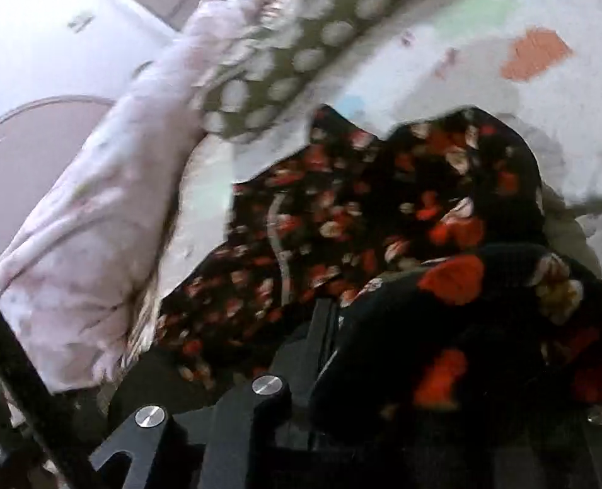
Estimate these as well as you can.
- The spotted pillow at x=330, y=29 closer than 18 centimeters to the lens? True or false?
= False.
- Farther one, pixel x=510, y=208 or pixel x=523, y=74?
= pixel x=523, y=74
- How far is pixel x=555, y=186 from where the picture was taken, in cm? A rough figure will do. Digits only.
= 18
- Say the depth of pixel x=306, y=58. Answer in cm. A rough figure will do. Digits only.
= 43
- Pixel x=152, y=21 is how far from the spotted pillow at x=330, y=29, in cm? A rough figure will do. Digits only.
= 214
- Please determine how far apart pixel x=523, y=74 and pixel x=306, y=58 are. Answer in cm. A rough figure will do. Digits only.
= 28
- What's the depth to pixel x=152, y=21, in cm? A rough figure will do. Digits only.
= 197
